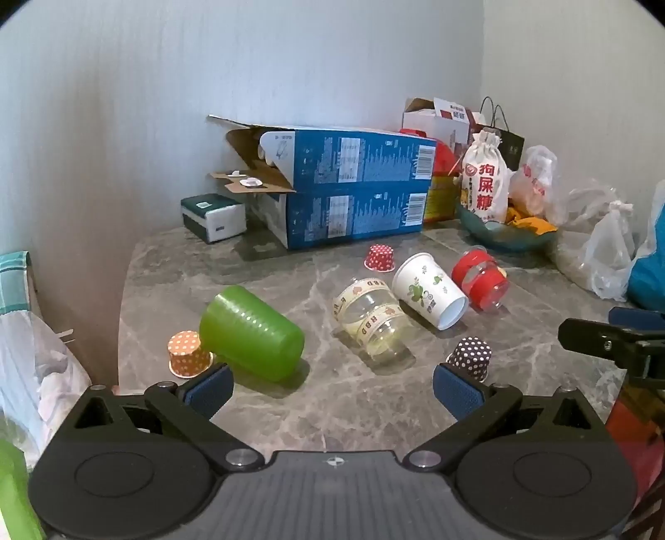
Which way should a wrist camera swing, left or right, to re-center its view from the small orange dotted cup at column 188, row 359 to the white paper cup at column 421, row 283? right
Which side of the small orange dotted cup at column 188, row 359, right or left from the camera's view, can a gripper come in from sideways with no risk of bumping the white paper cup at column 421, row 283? left
